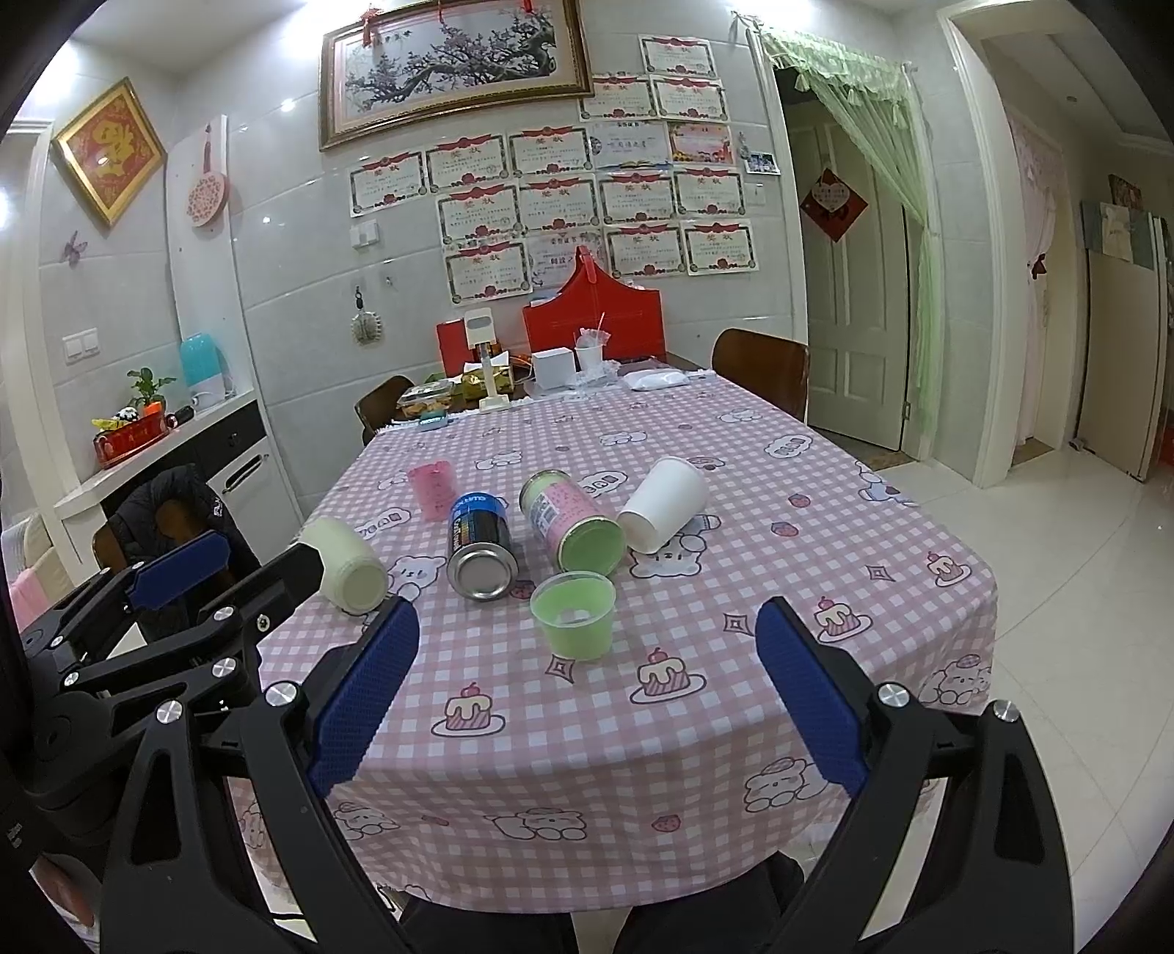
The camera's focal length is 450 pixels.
- To pick up the white paper cup at <674, 492>, how wide is it across?
- ~0.059 metres
- I need the length of the white paper cup at <674, 492>.
- ~0.104 metres
- Next: the pink cup at <434, 485> or the white paper cup at <674, 492>, which is closer to the camera?
- the white paper cup
